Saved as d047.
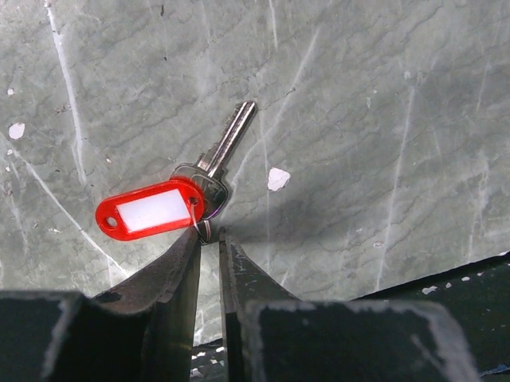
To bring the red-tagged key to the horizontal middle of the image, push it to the right.
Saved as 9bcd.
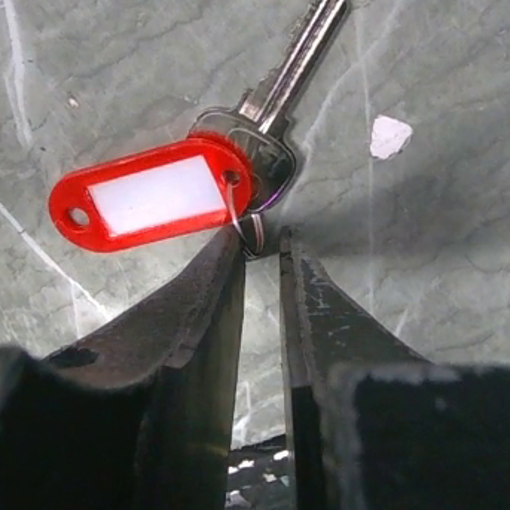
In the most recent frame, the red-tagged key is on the left.
